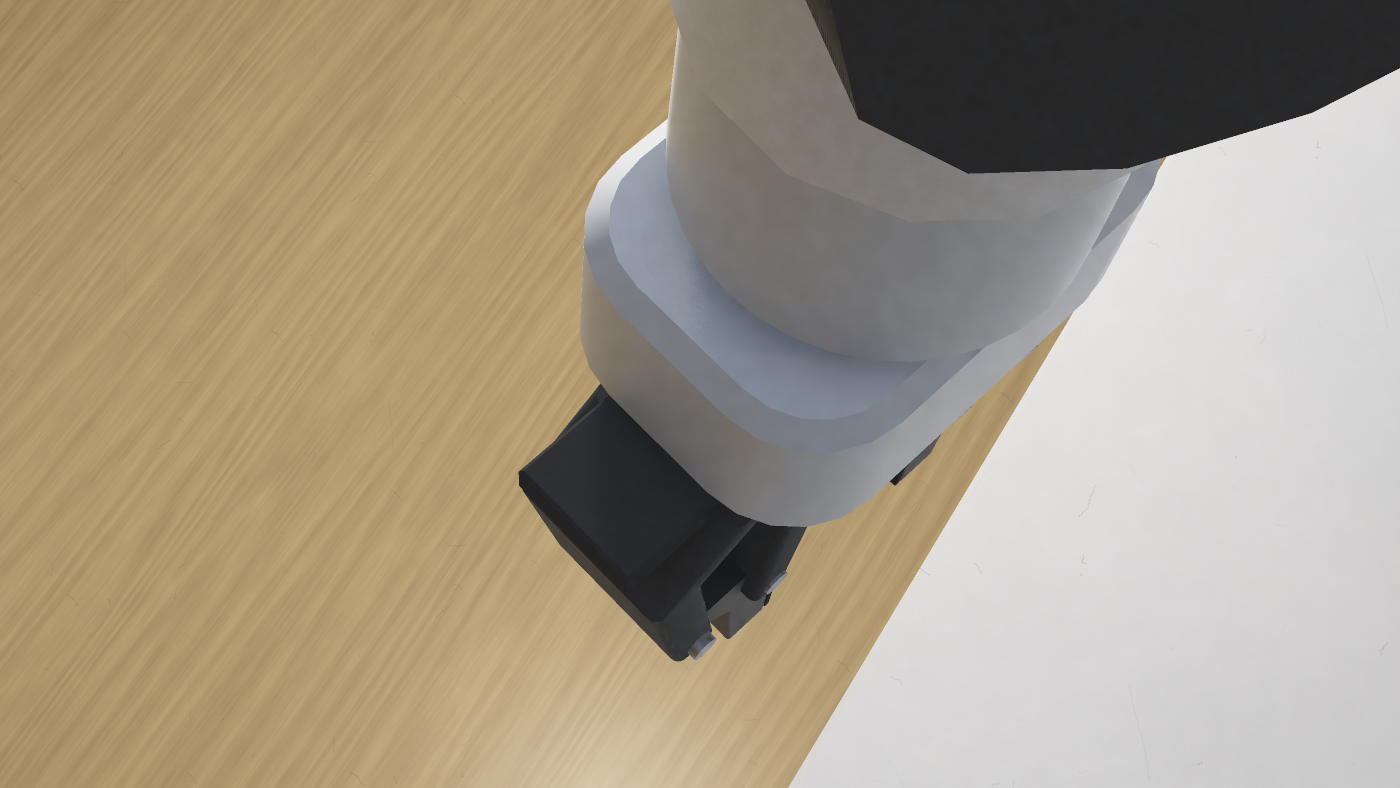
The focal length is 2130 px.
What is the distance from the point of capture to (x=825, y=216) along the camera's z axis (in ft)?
0.709

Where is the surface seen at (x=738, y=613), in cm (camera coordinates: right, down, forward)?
(0.6, 3.5, 33.5)

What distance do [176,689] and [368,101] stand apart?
16.52 inches

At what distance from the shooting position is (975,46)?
0.475 feet

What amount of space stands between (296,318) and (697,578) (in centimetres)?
112.2

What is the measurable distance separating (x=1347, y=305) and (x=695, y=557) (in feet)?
1.475

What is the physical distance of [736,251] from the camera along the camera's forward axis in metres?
0.235

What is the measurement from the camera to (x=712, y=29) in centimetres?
20.1

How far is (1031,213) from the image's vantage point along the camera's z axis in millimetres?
207

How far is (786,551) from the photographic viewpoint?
0.308 m

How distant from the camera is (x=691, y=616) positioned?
0.968 ft

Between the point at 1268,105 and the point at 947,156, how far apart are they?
30 millimetres

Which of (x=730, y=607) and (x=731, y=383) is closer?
(x=731, y=383)

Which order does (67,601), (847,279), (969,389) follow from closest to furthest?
1. (847,279)
2. (969,389)
3. (67,601)

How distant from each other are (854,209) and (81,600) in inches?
45.35

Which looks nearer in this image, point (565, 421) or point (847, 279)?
point (847, 279)

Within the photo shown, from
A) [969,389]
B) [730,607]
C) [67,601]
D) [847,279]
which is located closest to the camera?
[847,279]

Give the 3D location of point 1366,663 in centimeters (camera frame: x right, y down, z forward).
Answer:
(19.6, 7.9, 62.6)

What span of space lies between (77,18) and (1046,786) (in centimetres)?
106.6

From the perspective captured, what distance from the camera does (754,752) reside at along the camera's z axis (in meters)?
1.258

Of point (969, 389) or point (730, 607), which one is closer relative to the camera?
point (969, 389)

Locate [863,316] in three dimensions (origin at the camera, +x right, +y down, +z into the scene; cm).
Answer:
(1.8, -0.8, 23.3)

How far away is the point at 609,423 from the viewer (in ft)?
0.899
